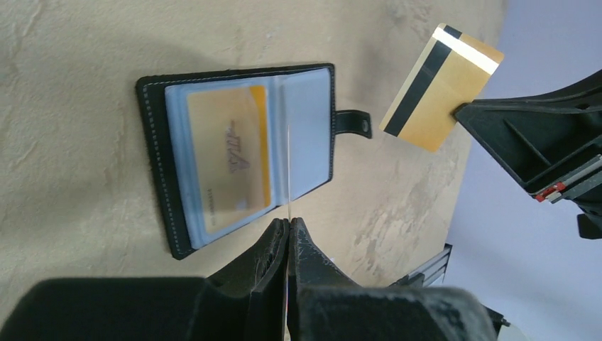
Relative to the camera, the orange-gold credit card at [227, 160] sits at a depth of 186 mm.
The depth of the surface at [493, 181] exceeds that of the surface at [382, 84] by 357 mm.
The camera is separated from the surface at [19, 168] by 122 mm.
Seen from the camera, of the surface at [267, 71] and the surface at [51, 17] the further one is the surface at [267, 71].
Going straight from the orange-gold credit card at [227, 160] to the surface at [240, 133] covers 18 mm.
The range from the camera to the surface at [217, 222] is 191 mm.
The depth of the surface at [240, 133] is 188 mm.
